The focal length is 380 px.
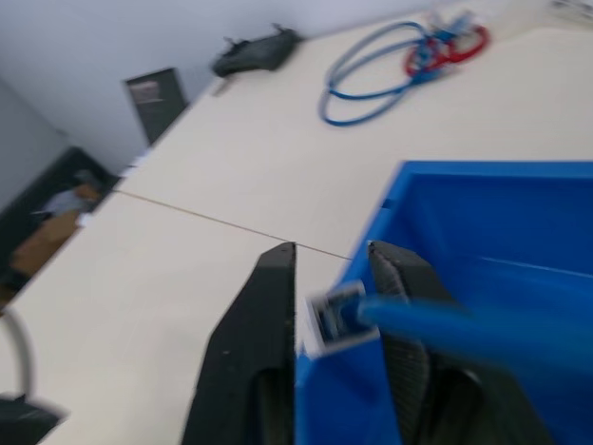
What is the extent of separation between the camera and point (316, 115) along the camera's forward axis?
508 millimetres

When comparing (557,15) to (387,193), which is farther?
(557,15)

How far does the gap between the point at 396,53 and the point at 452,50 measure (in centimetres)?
8.7

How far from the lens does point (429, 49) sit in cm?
44.9

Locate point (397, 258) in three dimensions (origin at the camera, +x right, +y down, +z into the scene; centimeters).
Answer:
(2.2, 0.8, 8.2)

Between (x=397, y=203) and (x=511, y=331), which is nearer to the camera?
(x=511, y=331)

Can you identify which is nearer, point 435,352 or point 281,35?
point 435,352

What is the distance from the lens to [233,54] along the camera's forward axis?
0.76 metres

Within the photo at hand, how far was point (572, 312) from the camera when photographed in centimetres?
21.1

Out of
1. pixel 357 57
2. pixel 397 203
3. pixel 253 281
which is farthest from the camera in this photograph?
pixel 357 57

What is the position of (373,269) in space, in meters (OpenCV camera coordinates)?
(0.019, 0.012, 0.091)

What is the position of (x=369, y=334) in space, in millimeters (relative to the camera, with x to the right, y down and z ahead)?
(19, 29, 97)

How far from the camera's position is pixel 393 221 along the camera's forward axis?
0.21 meters

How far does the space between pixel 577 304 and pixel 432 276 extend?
0.20 m

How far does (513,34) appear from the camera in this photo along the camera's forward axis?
0.41 metres

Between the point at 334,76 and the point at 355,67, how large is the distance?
35 millimetres

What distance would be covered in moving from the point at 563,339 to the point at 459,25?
20.42 inches

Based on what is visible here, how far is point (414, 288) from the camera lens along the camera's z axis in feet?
0.23

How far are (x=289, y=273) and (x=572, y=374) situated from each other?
0.05 m

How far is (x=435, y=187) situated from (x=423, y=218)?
0.074 feet

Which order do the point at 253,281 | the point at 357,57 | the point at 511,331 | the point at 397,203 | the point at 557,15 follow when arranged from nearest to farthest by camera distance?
the point at 511,331 < the point at 253,281 < the point at 397,203 < the point at 557,15 < the point at 357,57

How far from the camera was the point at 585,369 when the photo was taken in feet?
0.13

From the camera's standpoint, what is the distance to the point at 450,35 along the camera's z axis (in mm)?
448
